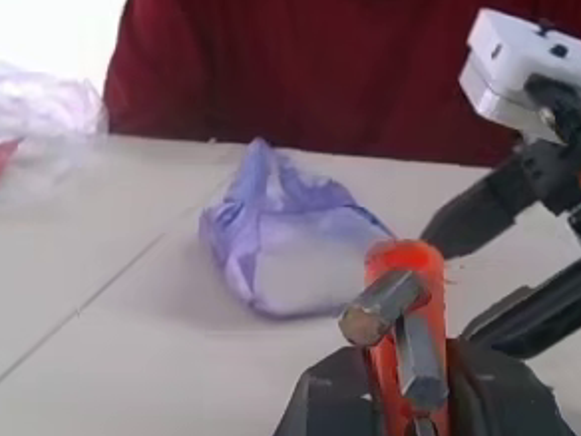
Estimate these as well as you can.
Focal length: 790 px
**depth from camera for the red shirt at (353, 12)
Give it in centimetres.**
Around 82.5 centimetres.

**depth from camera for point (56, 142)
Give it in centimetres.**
Around 62.8 centimetres.

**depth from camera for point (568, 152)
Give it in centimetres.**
Around 27.6 centimetres.

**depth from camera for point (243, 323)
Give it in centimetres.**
Around 40.8 centimetres.

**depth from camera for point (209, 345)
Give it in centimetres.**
Around 38.7 centimetres.

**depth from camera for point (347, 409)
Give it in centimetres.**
Around 7.4 centimetres.

